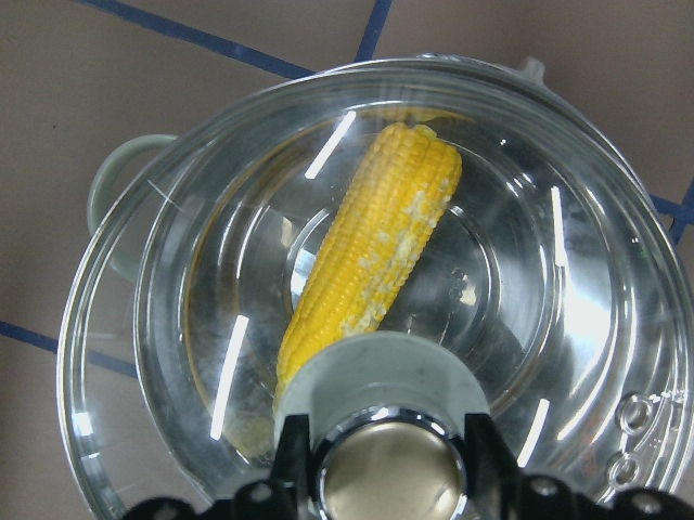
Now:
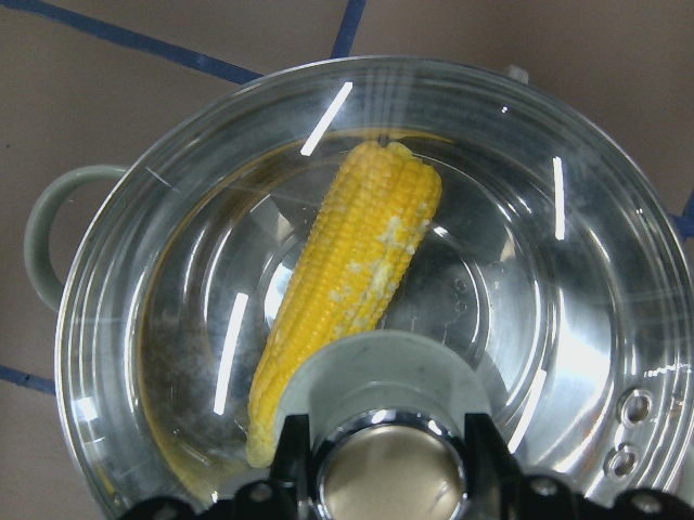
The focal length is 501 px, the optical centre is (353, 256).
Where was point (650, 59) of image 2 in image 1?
[654, 57]
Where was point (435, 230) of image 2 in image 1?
[452, 209]
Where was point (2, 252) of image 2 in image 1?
[45, 226]
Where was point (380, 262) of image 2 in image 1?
[405, 233]
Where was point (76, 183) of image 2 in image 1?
[136, 152]
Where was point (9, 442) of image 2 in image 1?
[44, 406]
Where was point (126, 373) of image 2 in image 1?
[177, 323]
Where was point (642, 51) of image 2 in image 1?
[647, 49]
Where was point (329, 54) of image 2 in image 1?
[357, 46]
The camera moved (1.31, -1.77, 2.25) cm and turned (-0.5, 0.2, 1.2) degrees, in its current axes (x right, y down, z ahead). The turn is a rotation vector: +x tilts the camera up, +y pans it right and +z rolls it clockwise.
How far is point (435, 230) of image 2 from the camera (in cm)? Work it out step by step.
Match in image 1: (452, 209)
Lens distortion: small
Without the rotation = (452, 209) rotated by (0.5, -0.2, -1.2) degrees = (449, 203)
Disparity in y = 203 − 230 = -27 px
Pixels from centre = 203 − 256 = -53 px
Depth = (focal length × move down − pixels from centre × move ahead) ÷ disparity = (501 × (-1.77) − (-53) × 2.25) ÷ (-27) = (-886.77 − (-119.25)) ÷ (-27) = -767.52 ÷ (-27) = 28.4 cm
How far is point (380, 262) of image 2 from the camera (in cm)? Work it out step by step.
Match in image 1: (405, 233)
Lens distortion: small
Without the rotation = (405, 233) rotated by (0.5, -0.2, -1.2) degrees = (403, 228)
Disparity in y = 228 − 262 = -34 px
Pixels from centre = 228 − 256 = -28 px
Depth = (focal length × move down − pixels from centre × move ahead) ÷ disparity = (501 × (-1.77) − (-28) × 2.25) ÷ (-34) = (-886.77 − (-63)) ÷ (-34) = -823.77 ÷ (-34) = 24.2 cm
